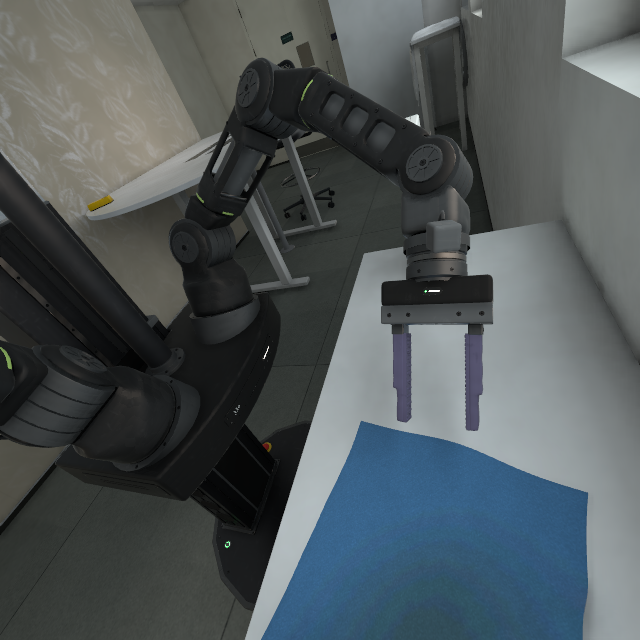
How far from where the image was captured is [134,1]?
421.3 cm

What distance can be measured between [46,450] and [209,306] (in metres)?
2.03

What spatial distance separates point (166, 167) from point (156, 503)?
7.276ft

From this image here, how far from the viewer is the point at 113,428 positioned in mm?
475

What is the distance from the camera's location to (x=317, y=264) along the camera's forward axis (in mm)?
2811

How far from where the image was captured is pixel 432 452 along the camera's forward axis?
0.40 m

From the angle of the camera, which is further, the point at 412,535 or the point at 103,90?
the point at 103,90

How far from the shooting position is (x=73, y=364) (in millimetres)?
425

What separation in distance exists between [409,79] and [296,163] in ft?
8.30

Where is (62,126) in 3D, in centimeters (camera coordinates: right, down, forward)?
(-168.1, -126.3, 220.0)

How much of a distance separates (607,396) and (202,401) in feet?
1.89

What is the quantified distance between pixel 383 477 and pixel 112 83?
132.03 inches

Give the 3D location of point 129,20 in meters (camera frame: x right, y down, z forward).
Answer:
(-1.547, -2.432, 2.736)

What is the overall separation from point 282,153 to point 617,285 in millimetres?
6536

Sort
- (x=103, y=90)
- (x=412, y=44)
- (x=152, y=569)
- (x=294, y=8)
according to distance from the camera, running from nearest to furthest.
(x=152, y=569) → (x=103, y=90) → (x=412, y=44) → (x=294, y=8)

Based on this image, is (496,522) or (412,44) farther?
(412,44)

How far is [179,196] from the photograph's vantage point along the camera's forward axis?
234.2 cm

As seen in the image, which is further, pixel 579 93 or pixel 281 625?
pixel 579 93

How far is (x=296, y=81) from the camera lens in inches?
18.29

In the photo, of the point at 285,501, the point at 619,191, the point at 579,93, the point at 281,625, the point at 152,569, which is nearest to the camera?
the point at 281,625

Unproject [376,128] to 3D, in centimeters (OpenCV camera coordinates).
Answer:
(6.7, -22.8, 40.1)

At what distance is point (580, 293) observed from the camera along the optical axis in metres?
0.51

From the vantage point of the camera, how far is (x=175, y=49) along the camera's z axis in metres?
4.95
